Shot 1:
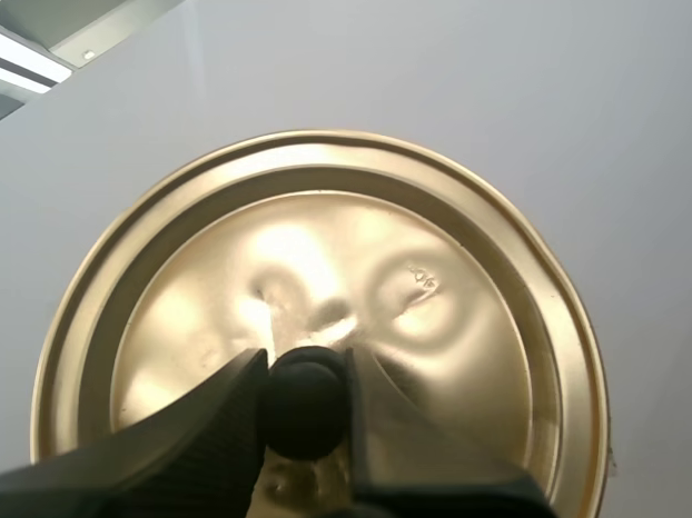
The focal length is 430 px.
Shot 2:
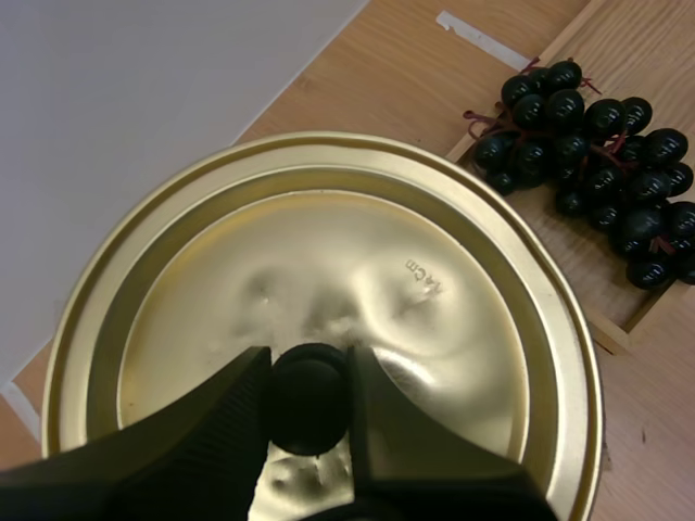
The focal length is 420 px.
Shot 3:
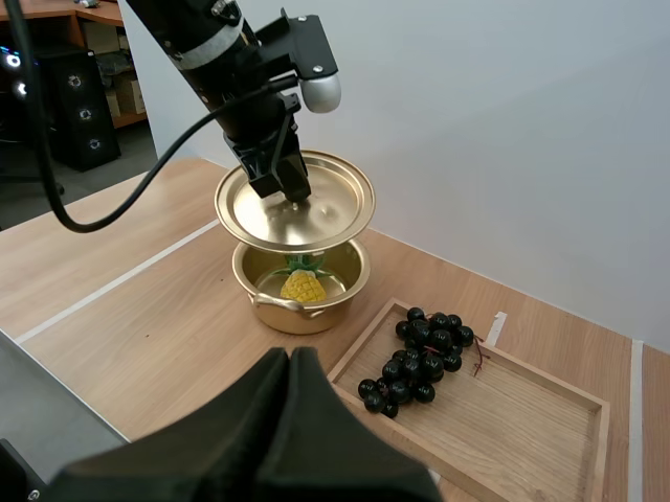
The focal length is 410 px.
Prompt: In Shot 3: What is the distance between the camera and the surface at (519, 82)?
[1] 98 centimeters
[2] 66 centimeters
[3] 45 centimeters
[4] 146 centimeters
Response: 3

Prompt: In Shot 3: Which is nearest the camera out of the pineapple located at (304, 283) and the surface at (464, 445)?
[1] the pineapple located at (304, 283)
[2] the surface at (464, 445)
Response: 2

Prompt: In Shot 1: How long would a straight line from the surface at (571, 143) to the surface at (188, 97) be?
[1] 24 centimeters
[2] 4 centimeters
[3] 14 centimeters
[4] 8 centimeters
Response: 1

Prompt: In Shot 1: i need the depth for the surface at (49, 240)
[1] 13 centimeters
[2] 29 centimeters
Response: 2

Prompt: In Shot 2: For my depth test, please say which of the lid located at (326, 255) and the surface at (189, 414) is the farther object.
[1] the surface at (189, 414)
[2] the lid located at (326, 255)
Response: 2

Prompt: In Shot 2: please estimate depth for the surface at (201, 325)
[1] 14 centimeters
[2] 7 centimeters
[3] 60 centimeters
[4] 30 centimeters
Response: 1

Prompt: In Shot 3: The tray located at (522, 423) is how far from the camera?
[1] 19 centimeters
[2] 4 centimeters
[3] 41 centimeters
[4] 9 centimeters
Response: 3

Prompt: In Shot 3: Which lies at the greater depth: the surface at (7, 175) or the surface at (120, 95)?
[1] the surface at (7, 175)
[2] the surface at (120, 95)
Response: 2

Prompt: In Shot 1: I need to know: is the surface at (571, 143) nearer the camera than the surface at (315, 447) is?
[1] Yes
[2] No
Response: 2

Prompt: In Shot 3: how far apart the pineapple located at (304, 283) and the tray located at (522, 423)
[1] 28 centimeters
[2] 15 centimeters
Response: 1

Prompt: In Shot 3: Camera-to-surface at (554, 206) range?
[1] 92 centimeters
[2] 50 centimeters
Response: 2

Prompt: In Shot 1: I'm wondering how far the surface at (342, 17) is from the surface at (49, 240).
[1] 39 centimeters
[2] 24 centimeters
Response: 2

